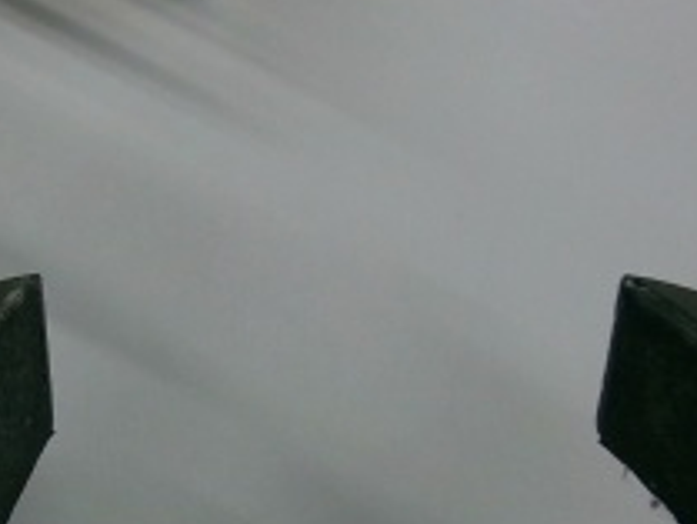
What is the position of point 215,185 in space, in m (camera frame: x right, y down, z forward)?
(-0.030, -0.017, 0.158)

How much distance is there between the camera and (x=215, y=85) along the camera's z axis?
177 mm

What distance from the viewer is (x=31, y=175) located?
5.50 inches

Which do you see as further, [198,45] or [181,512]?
[198,45]

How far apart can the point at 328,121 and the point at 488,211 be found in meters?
0.05

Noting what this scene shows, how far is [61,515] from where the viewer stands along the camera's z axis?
10.6cm

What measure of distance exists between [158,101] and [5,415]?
0.11m

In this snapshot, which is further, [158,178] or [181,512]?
[158,178]

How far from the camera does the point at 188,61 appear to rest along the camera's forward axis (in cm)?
17.8

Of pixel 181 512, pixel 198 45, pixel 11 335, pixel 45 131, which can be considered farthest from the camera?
pixel 198 45

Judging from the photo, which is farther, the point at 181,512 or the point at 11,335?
the point at 181,512

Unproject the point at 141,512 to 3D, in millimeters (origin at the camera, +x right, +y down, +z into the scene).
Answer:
(-33, 40, 112)

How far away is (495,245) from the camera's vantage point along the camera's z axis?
0.18 meters

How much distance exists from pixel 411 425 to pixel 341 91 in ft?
0.31

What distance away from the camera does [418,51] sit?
22.1cm

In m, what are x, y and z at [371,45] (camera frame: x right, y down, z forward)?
(0.006, -0.063, 0.214)

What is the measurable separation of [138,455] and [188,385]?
0.63 inches

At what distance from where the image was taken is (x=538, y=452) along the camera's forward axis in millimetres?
151

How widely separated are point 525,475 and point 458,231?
6.0 cm

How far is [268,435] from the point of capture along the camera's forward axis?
0.423 ft

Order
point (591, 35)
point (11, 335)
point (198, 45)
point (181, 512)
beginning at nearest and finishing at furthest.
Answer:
point (11, 335), point (181, 512), point (198, 45), point (591, 35)

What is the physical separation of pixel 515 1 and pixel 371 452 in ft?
0.61

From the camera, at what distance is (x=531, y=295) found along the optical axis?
178 millimetres
